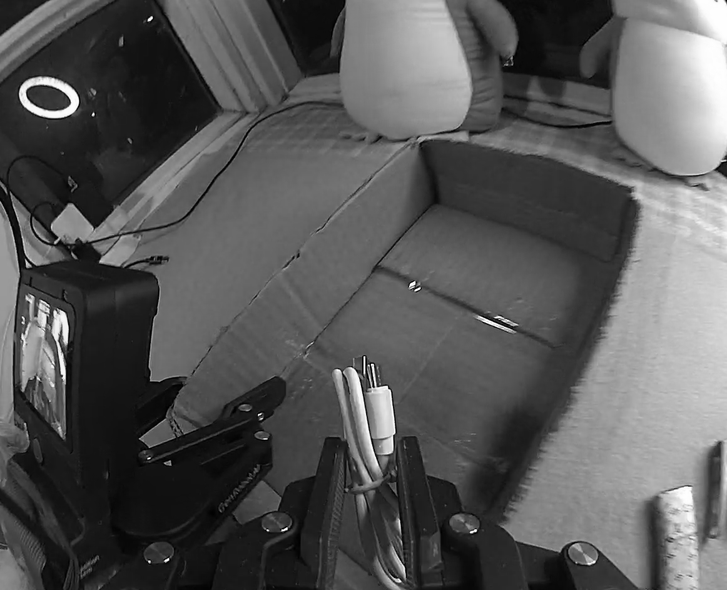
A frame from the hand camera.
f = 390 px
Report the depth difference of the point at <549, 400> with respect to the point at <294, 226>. Approximately -17.3 cm.
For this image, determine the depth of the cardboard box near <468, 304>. Approximately 24.1 cm.
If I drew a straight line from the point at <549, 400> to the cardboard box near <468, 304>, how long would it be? Approximately 8.1 cm.
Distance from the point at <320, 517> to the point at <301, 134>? Approximately 50.8 cm.
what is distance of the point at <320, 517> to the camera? Approximately 7.5 cm.
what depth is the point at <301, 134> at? Approximately 49.7 cm.
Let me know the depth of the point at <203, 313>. Approximately 32.9 cm.
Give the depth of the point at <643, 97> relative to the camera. Approximately 23.1 cm.
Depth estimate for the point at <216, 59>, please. Approximately 53.2 cm.
